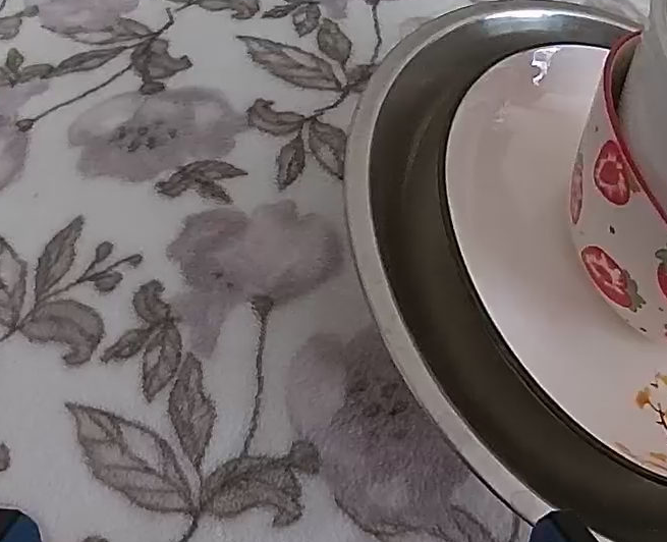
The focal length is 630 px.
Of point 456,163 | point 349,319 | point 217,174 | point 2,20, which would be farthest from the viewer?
point 2,20

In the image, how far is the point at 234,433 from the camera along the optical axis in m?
0.207

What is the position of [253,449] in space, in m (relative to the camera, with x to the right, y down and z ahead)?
(-0.027, 0.061, 0.205)

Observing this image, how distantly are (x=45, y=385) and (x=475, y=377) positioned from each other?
0.150m

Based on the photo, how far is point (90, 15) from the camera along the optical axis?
30.3 centimetres

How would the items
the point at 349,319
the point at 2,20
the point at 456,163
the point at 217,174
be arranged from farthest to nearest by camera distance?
1. the point at 2,20
2. the point at 217,174
3. the point at 349,319
4. the point at 456,163

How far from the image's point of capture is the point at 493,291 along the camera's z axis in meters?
0.178

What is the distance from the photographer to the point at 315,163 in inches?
10.46

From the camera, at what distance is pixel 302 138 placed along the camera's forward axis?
0.891 ft

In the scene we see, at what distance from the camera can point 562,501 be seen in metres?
0.150

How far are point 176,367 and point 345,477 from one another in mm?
71

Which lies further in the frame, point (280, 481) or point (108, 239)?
point (108, 239)

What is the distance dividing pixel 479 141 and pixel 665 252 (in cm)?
7.4

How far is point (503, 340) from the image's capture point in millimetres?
168

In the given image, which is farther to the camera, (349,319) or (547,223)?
(349,319)

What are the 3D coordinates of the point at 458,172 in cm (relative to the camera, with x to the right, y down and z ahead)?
(4.0, -3.1, 19.4)

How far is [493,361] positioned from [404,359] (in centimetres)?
2.6

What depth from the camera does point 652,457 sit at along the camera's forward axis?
17.0 cm

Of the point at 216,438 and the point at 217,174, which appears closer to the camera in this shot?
the point at 216,438

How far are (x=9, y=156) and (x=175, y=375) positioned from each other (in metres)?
0.134

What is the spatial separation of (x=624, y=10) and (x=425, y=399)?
338mm

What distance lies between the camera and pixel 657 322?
7.11 inches

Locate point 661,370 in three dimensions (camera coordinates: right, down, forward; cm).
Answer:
(11.7, 3.2, 19.9)
